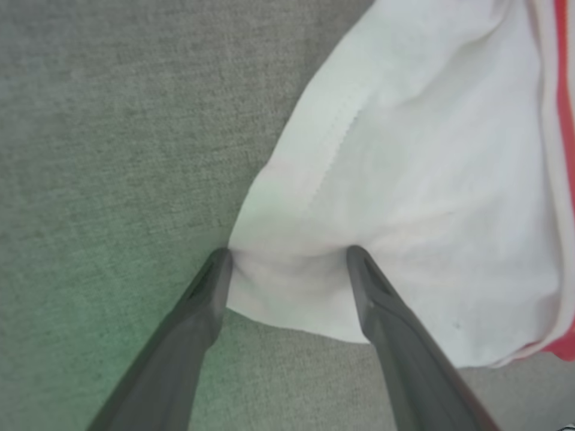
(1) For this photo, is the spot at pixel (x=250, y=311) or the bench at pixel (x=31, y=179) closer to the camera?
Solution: Should be the bench at pixel (x=31, y=179).
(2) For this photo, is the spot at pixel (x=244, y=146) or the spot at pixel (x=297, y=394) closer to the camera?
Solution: Should be the spot at pixel (x=244, y=146).
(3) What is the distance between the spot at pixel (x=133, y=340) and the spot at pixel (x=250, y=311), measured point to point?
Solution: Just about 3.6 cm.
